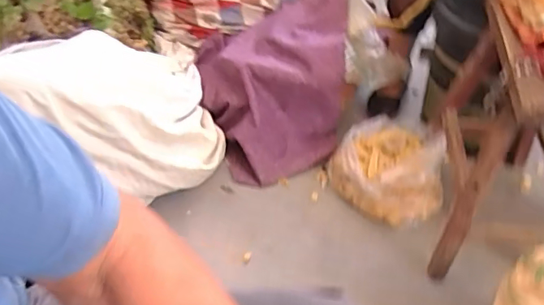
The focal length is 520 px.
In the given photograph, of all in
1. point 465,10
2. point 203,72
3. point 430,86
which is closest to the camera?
point 465,10

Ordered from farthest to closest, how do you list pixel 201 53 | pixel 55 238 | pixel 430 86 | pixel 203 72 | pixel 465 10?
1. pixel 201 53
2. pixel 203 72
3. pixel 430 86
4. pixel 465 10
5. pixel 55 238

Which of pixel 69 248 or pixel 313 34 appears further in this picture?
pixel 313 34

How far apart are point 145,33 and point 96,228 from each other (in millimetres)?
1446

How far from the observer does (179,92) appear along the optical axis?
4.101 feet

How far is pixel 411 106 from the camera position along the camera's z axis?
144.7cm

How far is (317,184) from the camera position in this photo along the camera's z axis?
121.4 cm

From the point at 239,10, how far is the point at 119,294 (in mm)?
1460

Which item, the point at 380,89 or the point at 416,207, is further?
the point at 380,89

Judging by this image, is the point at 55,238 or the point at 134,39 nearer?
the point at 55,238

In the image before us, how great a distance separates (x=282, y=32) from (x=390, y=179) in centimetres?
51.8

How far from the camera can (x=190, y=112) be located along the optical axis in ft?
4.042

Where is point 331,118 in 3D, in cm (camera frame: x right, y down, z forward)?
(14.6, -8.5, 128.3)

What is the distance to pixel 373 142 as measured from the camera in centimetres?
119.1

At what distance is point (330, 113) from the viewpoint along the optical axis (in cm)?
128.0

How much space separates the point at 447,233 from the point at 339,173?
0.998ft

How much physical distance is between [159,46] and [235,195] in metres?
0.637

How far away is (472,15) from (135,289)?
0.979m

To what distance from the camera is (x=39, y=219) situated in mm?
264

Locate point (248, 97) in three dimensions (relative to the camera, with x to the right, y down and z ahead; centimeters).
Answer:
(-5.4, -12.8, 121.7)

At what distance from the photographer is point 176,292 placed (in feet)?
1.000

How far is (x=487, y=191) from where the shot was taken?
1.266m

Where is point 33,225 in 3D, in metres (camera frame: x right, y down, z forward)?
(-0.120, 0.037, 0.264)
